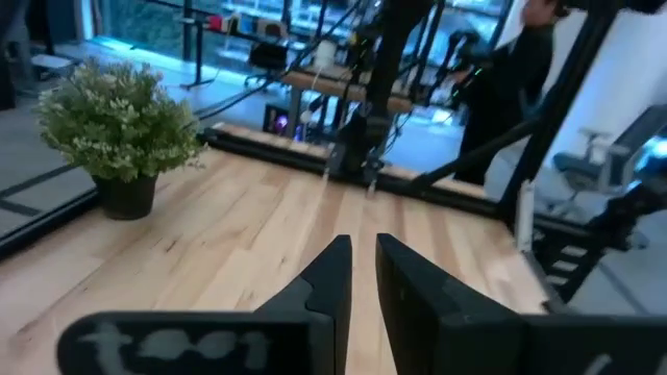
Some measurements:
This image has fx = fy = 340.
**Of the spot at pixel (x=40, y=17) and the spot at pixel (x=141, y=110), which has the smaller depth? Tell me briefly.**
It looks like the spot at pixel (x=141, y=110) is nearer.

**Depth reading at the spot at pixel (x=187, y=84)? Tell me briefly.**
Approximately 4.07 meters.

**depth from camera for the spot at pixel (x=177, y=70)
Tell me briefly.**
Maybe 4.21 meters.

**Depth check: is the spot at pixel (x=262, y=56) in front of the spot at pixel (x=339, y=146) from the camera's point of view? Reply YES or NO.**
NO

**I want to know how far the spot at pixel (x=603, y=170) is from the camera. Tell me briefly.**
2.63 meters from the camera.

